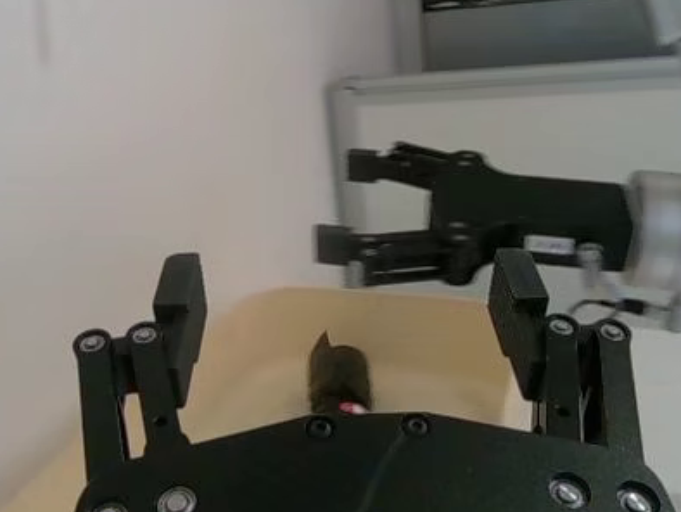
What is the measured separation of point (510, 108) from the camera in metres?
0.796

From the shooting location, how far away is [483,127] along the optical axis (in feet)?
2.684

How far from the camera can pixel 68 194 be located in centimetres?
47.1

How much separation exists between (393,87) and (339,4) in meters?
0.160

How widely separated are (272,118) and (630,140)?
40.7 cm

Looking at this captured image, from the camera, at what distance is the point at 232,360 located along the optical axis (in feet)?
2.006

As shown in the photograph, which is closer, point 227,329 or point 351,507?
point 351,507

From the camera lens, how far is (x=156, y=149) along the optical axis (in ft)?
1.832

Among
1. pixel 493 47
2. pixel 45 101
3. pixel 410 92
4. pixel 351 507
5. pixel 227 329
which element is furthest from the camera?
pixel 493 47

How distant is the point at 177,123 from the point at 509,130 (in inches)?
16.25

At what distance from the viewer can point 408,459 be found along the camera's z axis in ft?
0.386

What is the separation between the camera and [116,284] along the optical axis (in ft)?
1.756

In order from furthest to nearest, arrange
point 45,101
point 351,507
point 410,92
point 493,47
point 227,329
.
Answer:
point 493,47
point 410,92
point 227,329
point 45,101
point 351,507

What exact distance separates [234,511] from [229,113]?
1.927ft

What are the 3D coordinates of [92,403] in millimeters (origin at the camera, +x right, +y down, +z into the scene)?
(-53, 32, 148)

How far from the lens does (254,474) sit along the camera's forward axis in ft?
0.385

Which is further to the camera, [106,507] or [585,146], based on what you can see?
[585,146]

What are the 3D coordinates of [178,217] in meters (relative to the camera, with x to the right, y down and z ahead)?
(-0.144, -0.035, 0.605)

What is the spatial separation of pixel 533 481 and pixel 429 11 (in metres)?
1.237

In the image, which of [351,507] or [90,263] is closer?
[351,507]

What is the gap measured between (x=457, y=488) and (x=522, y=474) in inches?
0.46

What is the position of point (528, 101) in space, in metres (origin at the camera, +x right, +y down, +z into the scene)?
(0.220, -0.182, 0.787)

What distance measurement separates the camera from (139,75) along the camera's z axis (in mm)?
519
